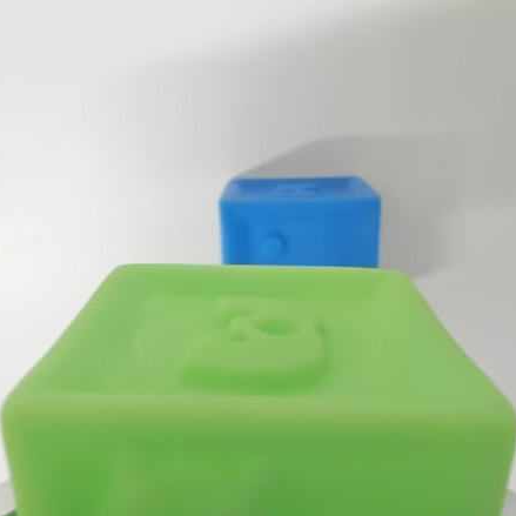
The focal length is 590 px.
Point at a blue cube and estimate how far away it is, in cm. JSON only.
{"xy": [309, 222], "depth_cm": 19.5}
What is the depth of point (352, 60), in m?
0.229
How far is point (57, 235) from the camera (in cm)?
24.9
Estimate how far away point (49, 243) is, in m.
0.250
